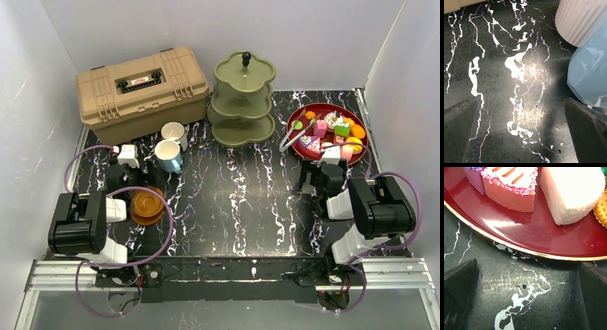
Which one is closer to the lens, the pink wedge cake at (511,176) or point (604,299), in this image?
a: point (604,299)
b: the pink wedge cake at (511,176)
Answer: a
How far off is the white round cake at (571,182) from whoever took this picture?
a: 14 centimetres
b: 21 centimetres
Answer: a
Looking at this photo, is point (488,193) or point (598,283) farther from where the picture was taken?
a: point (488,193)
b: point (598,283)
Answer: a
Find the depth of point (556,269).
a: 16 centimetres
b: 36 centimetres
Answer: a
